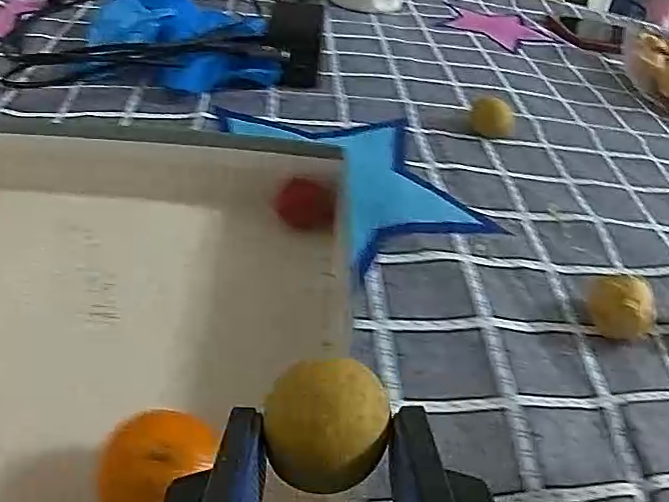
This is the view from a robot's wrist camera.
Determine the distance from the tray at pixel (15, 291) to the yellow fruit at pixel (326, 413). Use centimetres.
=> Roughly 16.9 centimeters.
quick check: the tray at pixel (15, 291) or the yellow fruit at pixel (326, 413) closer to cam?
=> The yellow fruit.
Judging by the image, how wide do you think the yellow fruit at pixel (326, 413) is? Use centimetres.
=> Roughly 2.4 centimeters.
